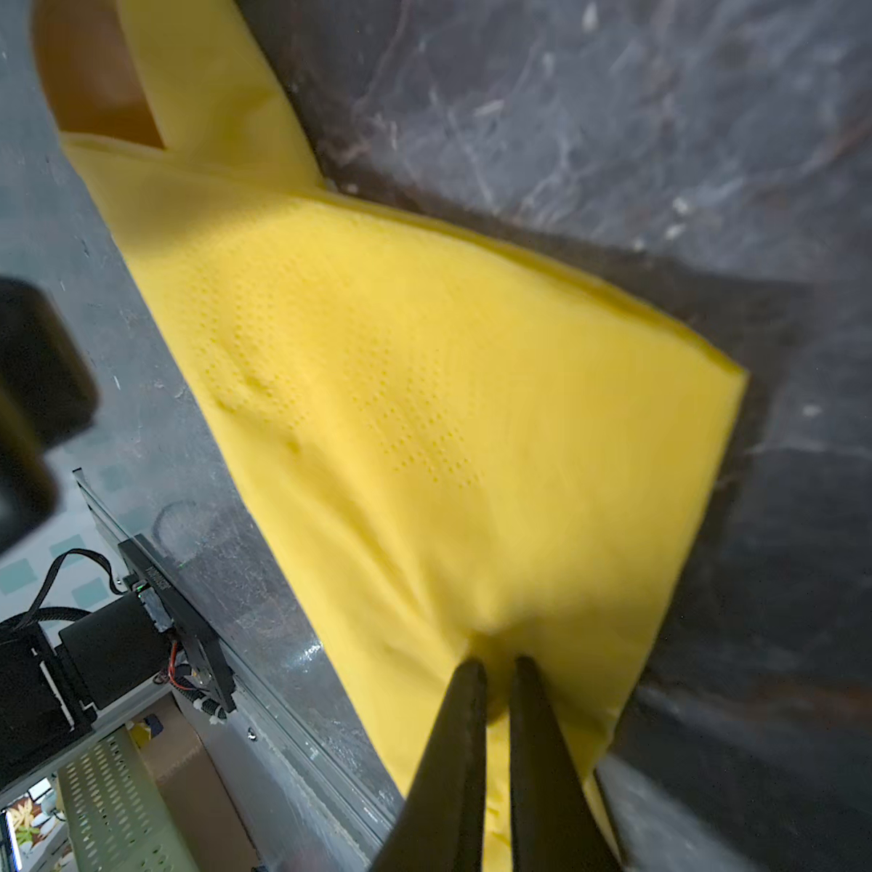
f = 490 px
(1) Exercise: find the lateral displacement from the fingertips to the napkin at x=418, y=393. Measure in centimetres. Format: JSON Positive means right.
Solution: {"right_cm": -1.1}
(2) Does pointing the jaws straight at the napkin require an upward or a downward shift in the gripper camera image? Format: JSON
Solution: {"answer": "up"}
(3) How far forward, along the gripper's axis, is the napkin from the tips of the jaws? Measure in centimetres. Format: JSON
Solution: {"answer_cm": 0.8}
